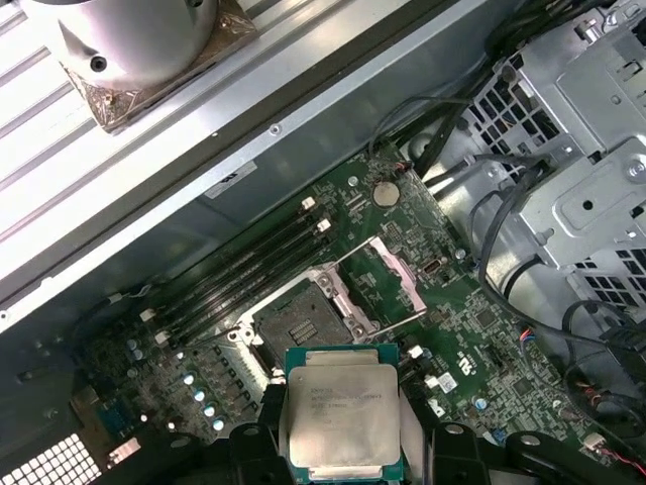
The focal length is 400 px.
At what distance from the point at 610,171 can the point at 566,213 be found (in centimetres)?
3.6

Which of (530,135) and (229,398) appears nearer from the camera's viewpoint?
(530,135)

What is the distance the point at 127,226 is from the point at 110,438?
0.210m

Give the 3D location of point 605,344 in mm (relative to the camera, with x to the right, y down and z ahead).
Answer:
(187, 64, 260)

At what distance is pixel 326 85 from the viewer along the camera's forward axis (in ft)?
0.556

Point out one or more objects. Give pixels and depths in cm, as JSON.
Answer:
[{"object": "cpu cover", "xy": [403, 278], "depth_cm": 30.7}]

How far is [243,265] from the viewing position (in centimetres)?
31.0

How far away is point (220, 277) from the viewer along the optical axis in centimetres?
31.3

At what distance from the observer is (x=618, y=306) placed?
297 mm

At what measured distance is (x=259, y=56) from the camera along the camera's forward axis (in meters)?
0.350

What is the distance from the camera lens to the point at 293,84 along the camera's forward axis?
0.553ft

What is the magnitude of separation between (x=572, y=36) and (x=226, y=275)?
10.94 inches

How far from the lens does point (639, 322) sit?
0.845ft

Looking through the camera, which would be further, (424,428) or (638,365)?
(638,365)

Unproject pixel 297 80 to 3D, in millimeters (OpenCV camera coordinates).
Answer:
(-10, -70, 169)

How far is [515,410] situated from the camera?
30.2 cm

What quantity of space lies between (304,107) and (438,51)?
4.21 inches

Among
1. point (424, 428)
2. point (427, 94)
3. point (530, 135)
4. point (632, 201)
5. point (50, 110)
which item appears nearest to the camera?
point (424, 428)
